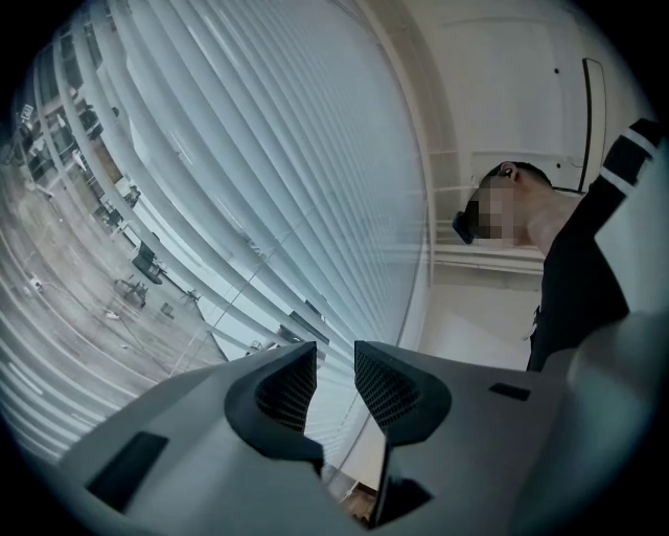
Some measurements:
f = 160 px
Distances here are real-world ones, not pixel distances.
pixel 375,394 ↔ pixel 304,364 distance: 5 cm
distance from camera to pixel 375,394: 8 cm
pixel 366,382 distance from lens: 9 cm
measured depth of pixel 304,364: 8 cm
